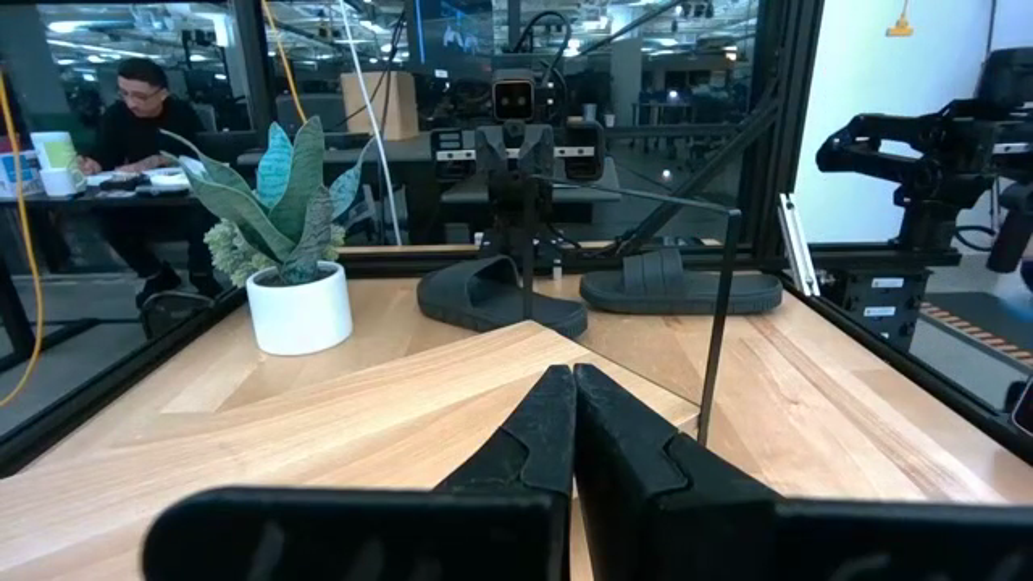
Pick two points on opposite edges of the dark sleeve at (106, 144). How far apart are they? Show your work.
Real size ≈ 22.7 cm
Edges: (104, 114), (108, 169)
Size in pixels = √((108 - 104)² + (169 - 114)²) = 55 px
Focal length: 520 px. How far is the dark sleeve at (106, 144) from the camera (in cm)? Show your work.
Depth = focal length · real size / size in pixels = 520 · 22.7 / 55 = 214.6 cm
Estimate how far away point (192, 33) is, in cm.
287.7
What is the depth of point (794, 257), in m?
0.711
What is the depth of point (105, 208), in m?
2.153
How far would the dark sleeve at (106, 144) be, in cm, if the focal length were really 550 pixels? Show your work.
Depth = focal length · real size / size in pixels = 550 · 22.7 / 55 = 227.0 cm
